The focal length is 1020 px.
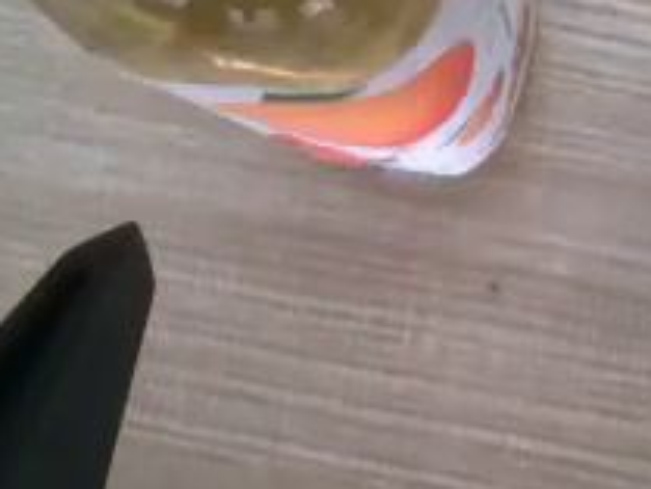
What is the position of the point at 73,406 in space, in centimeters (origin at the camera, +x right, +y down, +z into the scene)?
(-2.4, 1.6, 10.1)

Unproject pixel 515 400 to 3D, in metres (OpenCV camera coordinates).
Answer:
(0.047, 0.039, 0.247)

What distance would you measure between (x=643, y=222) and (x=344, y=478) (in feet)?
0.322

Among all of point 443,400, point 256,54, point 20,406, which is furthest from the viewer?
point 443,400

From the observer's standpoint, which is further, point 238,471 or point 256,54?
point 238,471

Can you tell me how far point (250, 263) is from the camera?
0.869 ft

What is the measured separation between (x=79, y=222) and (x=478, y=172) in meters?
0.105

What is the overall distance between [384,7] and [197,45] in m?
0.021

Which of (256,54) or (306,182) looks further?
(306,182)

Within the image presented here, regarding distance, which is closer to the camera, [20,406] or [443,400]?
[20,406]

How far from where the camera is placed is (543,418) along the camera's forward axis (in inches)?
9.65

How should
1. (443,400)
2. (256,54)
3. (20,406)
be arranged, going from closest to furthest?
(20,406) < (256,54) < (443,400)

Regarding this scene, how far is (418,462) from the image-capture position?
0.825 feet

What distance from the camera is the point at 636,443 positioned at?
23.9cm

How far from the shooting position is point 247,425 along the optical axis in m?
0.262

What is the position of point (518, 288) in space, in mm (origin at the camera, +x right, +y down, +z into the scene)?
(48, 11, 249)

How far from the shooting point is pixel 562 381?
0.245m

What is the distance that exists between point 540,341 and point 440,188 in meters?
0.045

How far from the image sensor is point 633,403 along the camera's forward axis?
240mm

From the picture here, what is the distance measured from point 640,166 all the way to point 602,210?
14 mm

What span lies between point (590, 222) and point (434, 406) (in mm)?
60

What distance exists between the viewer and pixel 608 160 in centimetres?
24.5

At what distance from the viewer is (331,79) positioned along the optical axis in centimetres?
12.2
